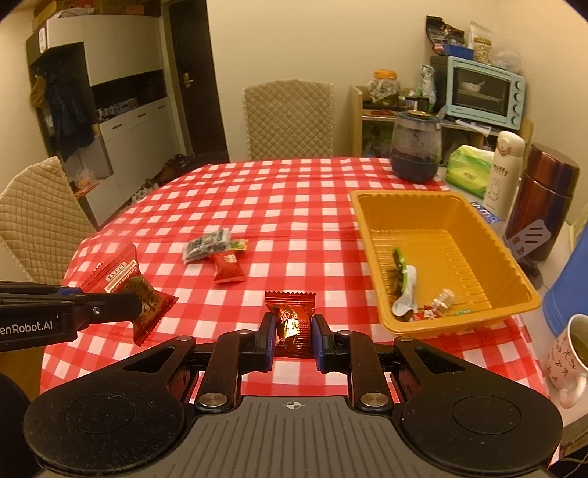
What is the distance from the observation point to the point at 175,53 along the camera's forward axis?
93.36 inches

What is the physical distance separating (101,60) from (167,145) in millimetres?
1358

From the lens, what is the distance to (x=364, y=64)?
1144mm

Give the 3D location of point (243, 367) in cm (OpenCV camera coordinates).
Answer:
(-1.7, 3.9, 8.9)

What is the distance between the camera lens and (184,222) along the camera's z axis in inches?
21.18

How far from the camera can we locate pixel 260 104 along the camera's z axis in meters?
1.159

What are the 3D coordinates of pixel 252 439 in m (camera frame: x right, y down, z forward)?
(-0.008, 0.037, 0.045)

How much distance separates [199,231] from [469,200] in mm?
597

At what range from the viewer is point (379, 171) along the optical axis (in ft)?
2.150

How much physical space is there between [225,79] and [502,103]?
146.7 cm

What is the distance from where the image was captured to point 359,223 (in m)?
0.370

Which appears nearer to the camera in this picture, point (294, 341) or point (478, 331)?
point (294, 341)

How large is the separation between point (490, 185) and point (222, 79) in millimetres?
1426

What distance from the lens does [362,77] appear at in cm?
118.8

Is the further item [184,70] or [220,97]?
[184,70]

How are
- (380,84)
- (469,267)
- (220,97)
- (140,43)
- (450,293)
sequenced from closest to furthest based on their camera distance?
1. (450,293)
2. (469,267)
3. (380,84)
4. (220,97)
5. (140,43)

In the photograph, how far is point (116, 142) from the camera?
1943mm

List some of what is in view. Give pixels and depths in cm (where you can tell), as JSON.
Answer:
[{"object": "patterned mug", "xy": [568, 353]}, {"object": "dark red candy packet", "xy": [292, 316], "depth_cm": 13.8}, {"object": "orange tray", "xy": [434, 206], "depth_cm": 43.2}, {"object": "dark jar", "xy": [415, 147], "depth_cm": 54.5}]
